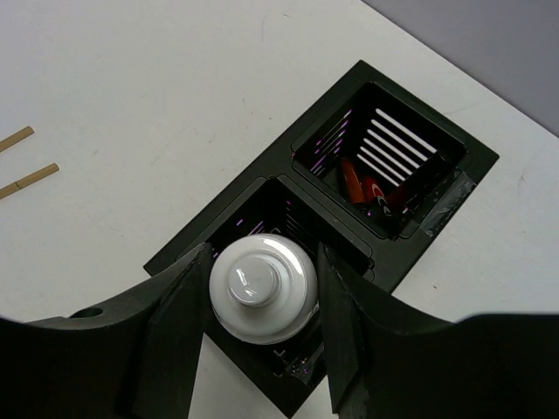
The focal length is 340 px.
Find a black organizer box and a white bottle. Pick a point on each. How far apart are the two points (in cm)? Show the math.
Black organizer box: at (425, 163), depth: about 22.3 cm
White bottle: at (263, 278), depth: about 12.7 cm
Difference in the image plane: about 11.7 cm
Depth difference = 22.3 - 12.7 = 9.6 cm
Distance = sqrt(difference in the image plane^2 + depth difference^2) = sqrt(11.7^2 + 9.6^2) = 15.1 cm
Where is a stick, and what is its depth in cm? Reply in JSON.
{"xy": [36, 176], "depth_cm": 34.0}
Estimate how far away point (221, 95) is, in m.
0.374
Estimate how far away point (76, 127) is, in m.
0.362
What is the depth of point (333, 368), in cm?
9.9
